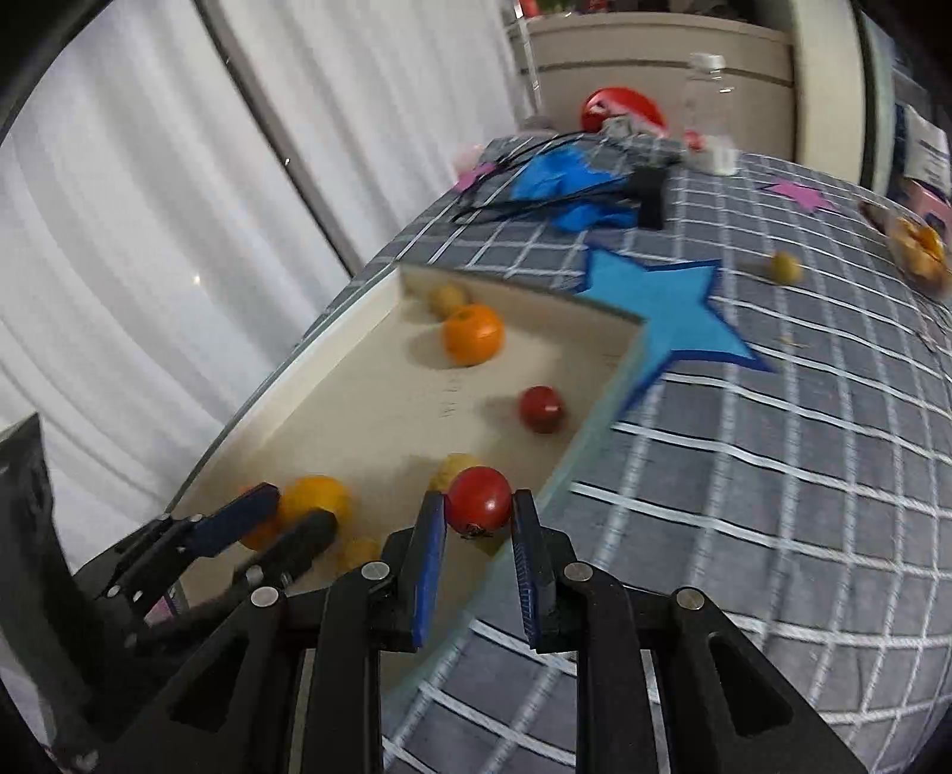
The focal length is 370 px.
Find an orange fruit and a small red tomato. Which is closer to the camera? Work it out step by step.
Orange fruit: at (474, 331), depth ~ 20.4 cm
Small red tomato: at (477, 495), depth ~ 11.1 cm
Comparison: 11.1 < 20.4
Closer to the camera: small red tomato
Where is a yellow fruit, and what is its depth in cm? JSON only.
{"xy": [309, 493], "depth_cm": 16.4}
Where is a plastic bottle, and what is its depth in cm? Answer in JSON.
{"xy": [712, 152], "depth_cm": 28.7}
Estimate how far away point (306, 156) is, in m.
0.507
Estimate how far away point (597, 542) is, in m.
0.147
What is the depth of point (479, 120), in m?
1.046
